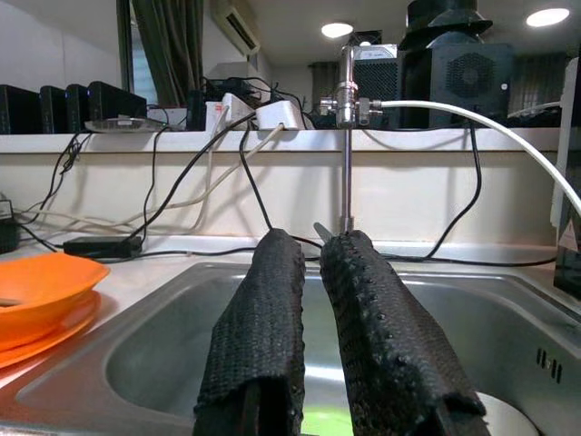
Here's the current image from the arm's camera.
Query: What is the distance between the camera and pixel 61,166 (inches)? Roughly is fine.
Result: 29 in
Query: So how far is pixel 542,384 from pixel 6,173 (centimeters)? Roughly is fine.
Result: 99 cm
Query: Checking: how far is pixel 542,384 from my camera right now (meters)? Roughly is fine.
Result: 0.39 m
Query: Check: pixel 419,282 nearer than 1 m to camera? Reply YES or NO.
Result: YES
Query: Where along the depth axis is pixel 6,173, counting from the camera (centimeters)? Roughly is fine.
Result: 77 cm
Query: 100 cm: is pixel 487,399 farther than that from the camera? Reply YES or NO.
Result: NO
